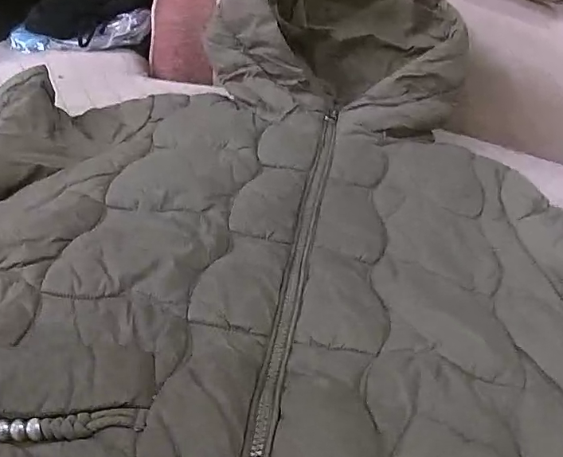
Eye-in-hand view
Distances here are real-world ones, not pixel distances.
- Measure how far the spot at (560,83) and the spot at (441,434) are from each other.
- approx. 0.612 m
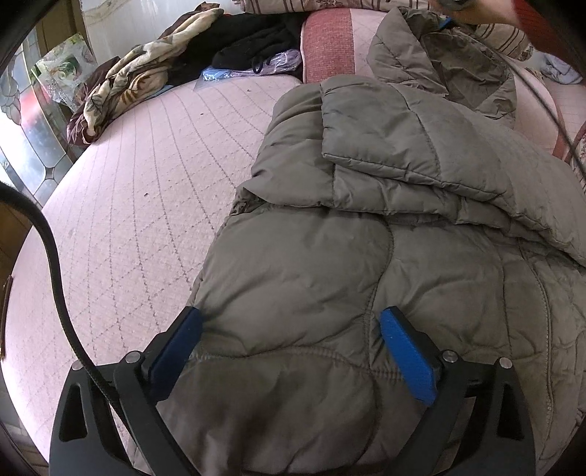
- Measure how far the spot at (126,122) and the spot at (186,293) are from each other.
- approx. 0.494 m
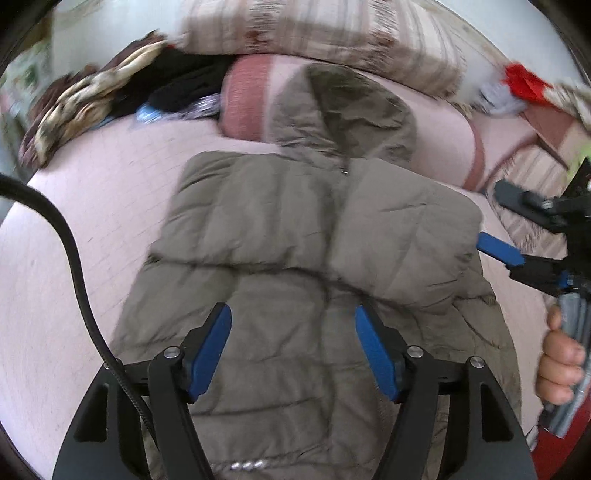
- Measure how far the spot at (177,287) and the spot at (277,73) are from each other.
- approx. 0.490 m
